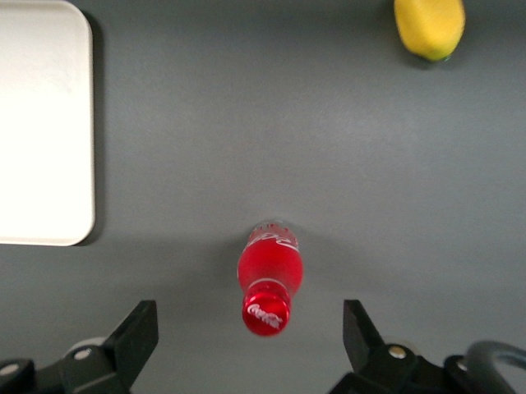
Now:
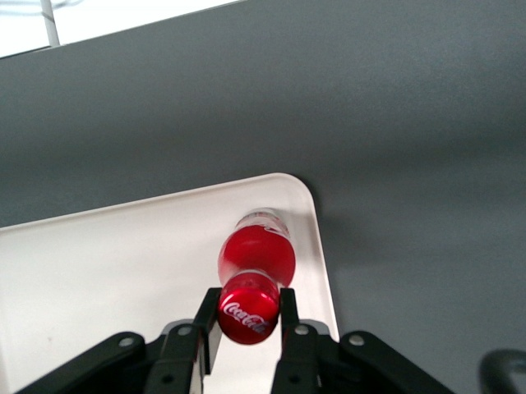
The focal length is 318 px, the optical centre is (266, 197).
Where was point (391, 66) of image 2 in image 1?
out of view
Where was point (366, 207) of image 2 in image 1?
[138, 51]
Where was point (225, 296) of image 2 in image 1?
moved
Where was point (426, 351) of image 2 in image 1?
[164, 192]
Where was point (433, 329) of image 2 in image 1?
[173, 173]
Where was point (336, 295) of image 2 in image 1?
[96, 126]
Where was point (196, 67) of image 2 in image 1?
out of view
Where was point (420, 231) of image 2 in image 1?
[180, 84]
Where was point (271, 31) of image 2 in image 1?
out of view
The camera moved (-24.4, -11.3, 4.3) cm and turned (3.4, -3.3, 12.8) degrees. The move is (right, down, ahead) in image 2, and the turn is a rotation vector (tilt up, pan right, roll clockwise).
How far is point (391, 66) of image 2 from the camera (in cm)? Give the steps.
In image 1: out of view, so can't triangulate
Depth ≈ 30.6 cm
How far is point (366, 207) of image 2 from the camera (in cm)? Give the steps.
In image 1: (138, 51)
Lens distortion: small
Without the rotation = (138, 51) rotated by (-3.4, 3.3, -12.8) degrees = (136, 104)
Shift in x = 136 − 366 = -230 px
Pixels from centre = 136 − 266 = -130 px
Depth = (focal length × move right − pixels from centre × move ahead) / shift = (318 × (-24.4) − (-130) × 4.3) / (-230) = (-7759.2 − (-559)) / (-230) = -7200.2 / (-230) = 31.3 cm
